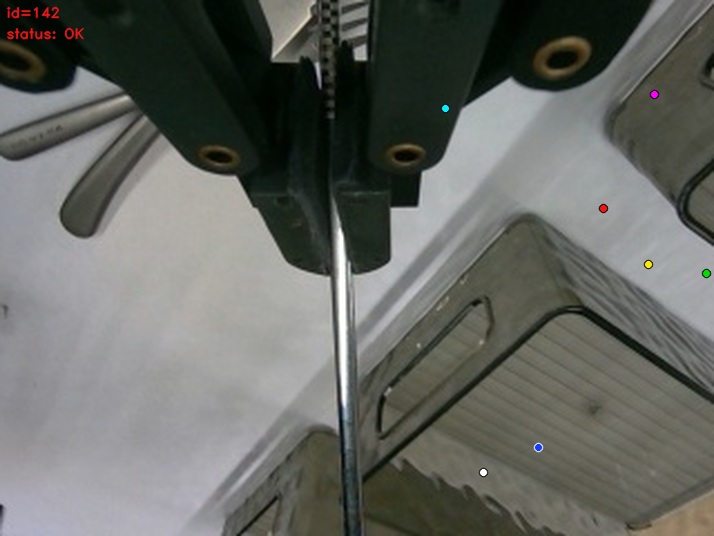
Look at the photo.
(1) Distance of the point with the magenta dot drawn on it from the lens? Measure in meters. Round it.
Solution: 0.17 m
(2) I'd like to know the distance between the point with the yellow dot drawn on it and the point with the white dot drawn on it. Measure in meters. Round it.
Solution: 0.17 m
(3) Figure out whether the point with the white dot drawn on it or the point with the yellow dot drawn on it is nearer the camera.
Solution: the point with the yellow dot drawn on it
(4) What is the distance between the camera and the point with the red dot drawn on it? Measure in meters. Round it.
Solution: 0.22 m
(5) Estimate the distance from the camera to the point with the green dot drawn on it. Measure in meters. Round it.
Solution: 0.23 m
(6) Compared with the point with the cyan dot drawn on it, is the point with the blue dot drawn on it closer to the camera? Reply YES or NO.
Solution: NO
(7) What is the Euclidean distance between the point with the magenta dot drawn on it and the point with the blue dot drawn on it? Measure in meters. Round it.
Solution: 0.23 m
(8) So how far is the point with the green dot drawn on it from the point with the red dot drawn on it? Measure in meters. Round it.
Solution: 0.07 m
